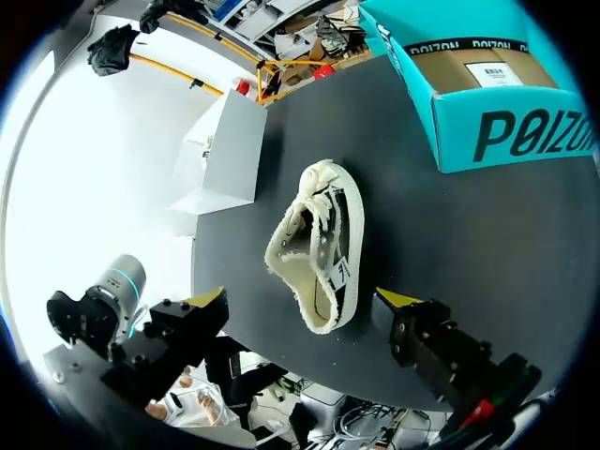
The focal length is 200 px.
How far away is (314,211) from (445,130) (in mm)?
177

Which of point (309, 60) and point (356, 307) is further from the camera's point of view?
point (309, 60)

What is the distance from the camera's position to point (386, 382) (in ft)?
0.681

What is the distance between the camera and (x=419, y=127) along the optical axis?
244 millimetres

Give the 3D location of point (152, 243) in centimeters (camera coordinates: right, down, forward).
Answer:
(-111.9, 14.8, 116.7)

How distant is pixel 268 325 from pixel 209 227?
40.1cm

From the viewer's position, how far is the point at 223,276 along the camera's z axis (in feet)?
1.715

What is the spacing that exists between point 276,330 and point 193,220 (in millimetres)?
1401

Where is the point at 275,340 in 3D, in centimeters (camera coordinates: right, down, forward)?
(-5.6, 24.9, 36.4)

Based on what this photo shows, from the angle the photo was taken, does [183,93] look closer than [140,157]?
No

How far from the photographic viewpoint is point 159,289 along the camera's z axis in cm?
116.7

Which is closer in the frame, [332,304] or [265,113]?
[332,304]

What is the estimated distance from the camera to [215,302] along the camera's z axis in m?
0.090

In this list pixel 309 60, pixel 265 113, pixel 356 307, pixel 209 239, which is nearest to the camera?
pixel 356 307

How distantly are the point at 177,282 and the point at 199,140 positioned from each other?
115.2 centimetres

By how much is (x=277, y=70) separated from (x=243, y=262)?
84.57 inches

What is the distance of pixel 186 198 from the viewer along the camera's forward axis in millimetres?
439

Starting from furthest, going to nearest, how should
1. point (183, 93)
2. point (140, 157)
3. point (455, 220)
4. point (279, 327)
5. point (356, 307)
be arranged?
point (183, 93)
point (140, 157)
point (279, 327)
point (356, 307)
point (455, 220)

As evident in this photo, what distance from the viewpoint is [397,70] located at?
0.807 ft

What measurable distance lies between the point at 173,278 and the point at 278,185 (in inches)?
54.00

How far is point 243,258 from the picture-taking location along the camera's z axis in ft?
1.543

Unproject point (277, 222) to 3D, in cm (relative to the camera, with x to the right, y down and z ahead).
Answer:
(-5.1, -0.2, 41.0)

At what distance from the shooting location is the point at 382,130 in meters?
0.285
